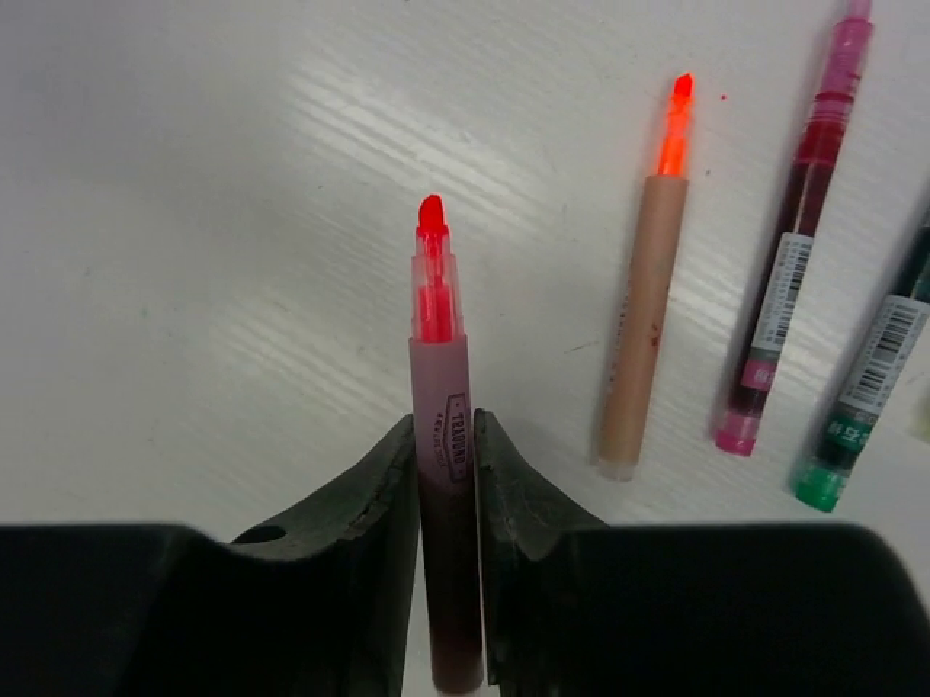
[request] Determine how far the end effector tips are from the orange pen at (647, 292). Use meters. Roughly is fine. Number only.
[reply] 0.06
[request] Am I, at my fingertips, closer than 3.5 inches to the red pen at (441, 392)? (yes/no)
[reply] Yes
